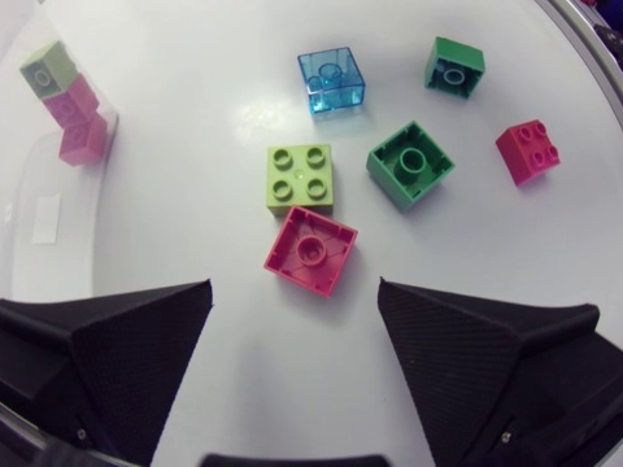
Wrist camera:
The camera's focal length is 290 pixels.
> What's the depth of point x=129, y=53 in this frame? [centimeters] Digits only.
19.4
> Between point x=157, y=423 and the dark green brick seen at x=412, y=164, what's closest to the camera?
point x=157, y=423
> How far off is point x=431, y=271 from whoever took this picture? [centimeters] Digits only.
14.4
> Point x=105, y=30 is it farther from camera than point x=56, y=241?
yep
